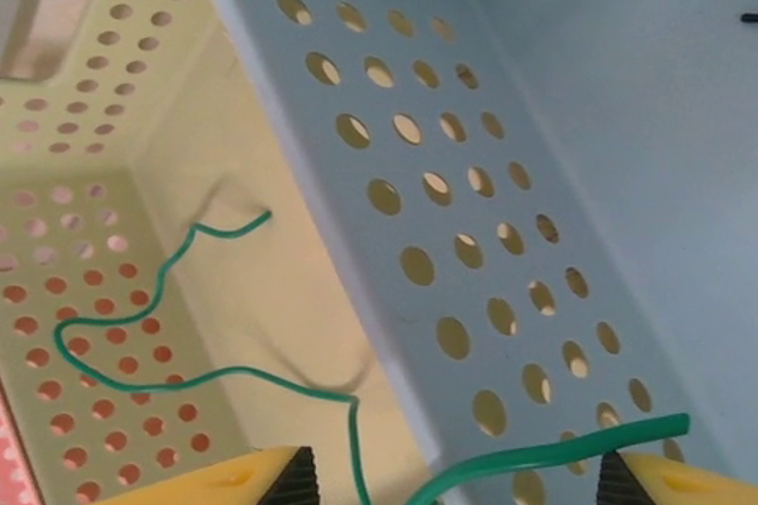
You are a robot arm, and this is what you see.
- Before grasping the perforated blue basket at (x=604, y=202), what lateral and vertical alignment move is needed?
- 3.7 centimeters to the right, then 1.1 centimeters up
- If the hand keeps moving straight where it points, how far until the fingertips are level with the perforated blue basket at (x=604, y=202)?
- around 8.0 centimeters
